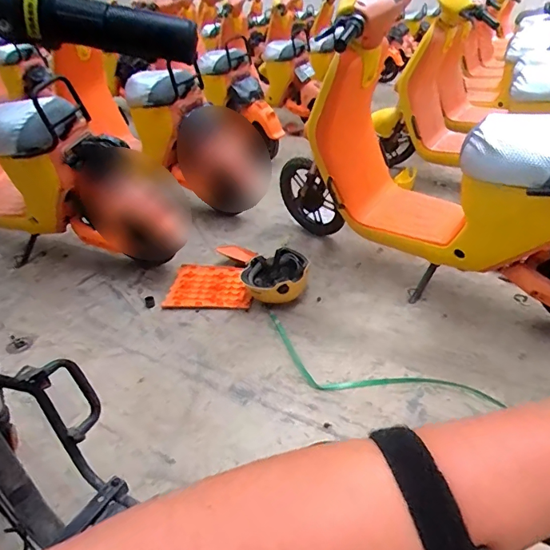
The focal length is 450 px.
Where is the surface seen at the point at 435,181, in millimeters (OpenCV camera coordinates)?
(966, -561, 2720)

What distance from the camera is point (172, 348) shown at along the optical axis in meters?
1.462

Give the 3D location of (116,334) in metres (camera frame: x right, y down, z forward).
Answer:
(-0.518, 0.194, 1.473)

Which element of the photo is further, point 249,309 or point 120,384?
point 249,309

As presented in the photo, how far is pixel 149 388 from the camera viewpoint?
1.358m

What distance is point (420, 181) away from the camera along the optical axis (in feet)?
8.918

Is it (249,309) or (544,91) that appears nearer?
(249,309)

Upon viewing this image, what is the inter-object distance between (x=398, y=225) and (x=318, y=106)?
0.593m

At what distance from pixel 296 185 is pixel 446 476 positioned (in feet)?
6.353

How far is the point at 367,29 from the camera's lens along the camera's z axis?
1.321 m

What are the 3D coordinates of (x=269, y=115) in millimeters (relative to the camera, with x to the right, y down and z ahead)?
(-32, -985, 2787)

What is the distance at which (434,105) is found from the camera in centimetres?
242.9

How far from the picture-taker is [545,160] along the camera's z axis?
3.852ft

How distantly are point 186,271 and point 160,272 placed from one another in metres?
0.138

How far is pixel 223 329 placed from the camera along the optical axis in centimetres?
154.1

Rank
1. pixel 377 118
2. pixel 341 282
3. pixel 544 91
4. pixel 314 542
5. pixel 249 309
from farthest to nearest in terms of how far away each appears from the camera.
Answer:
1. pixel 377 118
2. pixel 544 91
3. pixel 341 282
4. pixel 249 309
5. pixel 314 542

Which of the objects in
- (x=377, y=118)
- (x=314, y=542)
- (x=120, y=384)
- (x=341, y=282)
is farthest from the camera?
(x=377, y=118)

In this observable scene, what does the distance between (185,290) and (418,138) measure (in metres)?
1.614

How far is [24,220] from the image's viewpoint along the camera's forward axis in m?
1.845

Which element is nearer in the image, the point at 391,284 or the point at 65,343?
the point at 65,343

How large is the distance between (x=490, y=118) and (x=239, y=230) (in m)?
1.230

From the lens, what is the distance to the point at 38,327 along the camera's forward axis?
1.522 metres

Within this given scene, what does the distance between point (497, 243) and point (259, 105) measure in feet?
6.038
